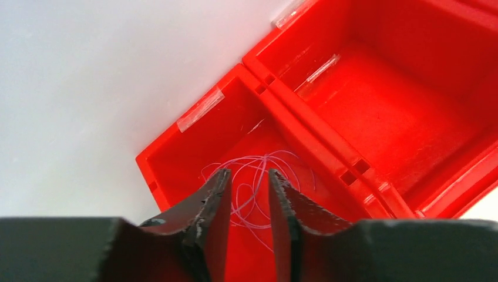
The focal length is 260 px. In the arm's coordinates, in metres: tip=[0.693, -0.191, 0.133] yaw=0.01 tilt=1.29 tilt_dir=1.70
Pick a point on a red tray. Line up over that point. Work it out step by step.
Red tray: pixel (377, 67)
Where the gripper would land: (288, 200)
Error right in the image ≈ 0.092 m
Error up in the image ≈ 0.115 m
Image right, in the arm's axes = (cos(yaw), sin(yaw)) = (cos(0.01), sin(0.01)) = (1.000, 0.010)
Image up, in the arm's axes = (-sin(yaw), cos(yaw)) = (-0.010, 1.000)
Move = error right × image right + error up × image up = 0.092 × (1.000, 0.010) + 0.115 × (-0.010, 1.000) = (0.091, 0.116) m
Target = tip + move = (0.693, -0.191) + (0.091, 0.116) = (0.784, -0.075) m
Length of the move = √(0.091² + 0.116²) = 0.147 m
Lined up before moving (within 0.02 m)? 0.147 ≥ 0.02, so no
